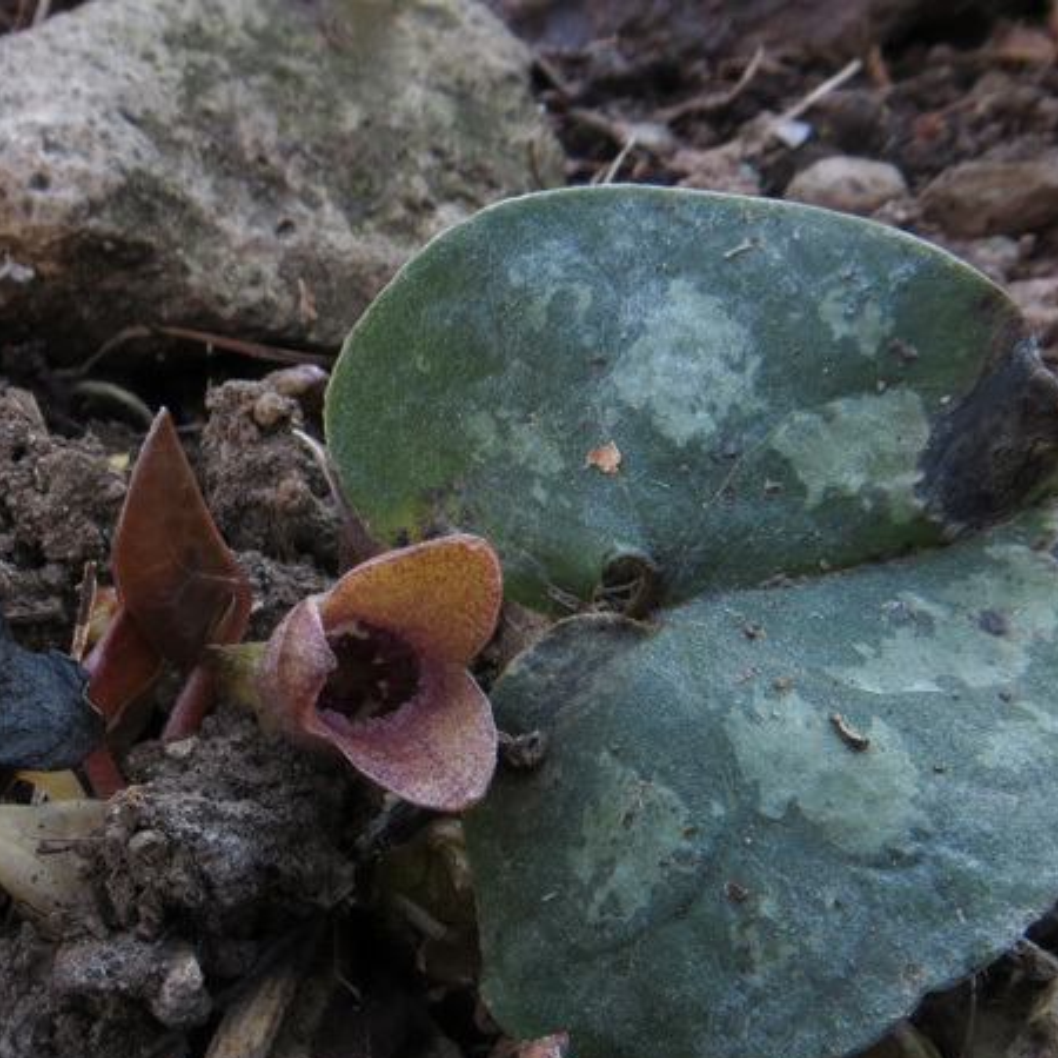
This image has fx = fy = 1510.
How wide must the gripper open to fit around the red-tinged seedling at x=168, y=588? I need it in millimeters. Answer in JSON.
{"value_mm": 10}
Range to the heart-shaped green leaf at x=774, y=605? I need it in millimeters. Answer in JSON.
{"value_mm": 113}
